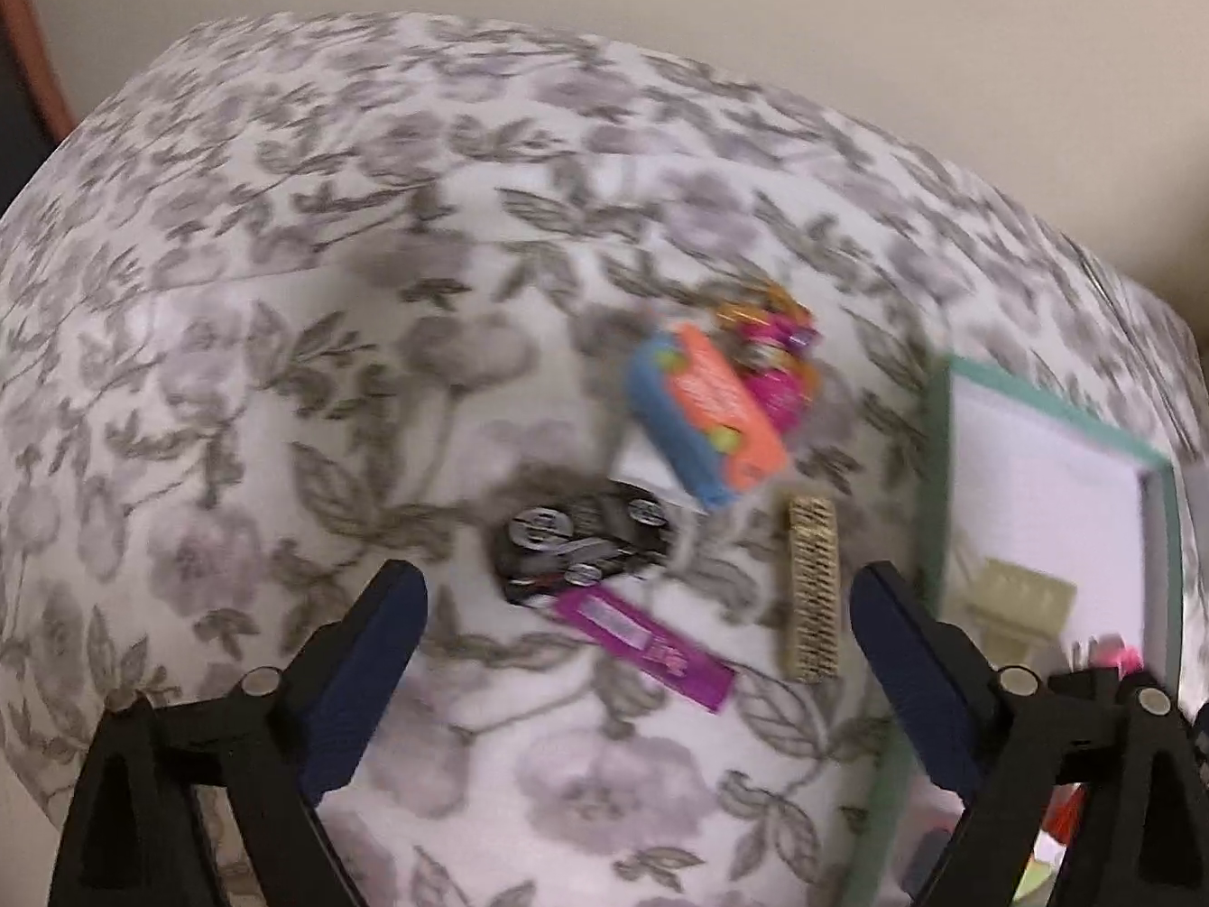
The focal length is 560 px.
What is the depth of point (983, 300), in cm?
31.6
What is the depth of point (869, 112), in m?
0.391
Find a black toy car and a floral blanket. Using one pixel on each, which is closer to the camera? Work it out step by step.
Black toy car: pixel (594, 536), depth ≈ 19.7 cm
Floral blanket: pixel (323, 304), depth ≈ 25.5 cm
Depths: 19.7 < 25.5
Closer to the camera: black toy car
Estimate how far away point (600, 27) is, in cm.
39.9
